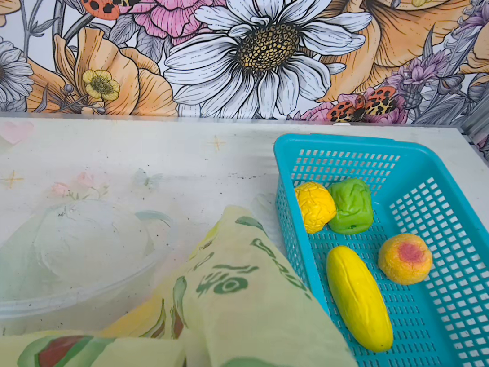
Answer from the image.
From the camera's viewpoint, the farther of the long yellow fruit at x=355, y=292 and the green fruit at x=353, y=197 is the green fruit.
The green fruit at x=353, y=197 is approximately 53mm in width.
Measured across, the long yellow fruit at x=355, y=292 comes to 54mm.
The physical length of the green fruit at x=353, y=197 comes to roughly 77mm.
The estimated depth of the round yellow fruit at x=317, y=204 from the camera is 419mm.
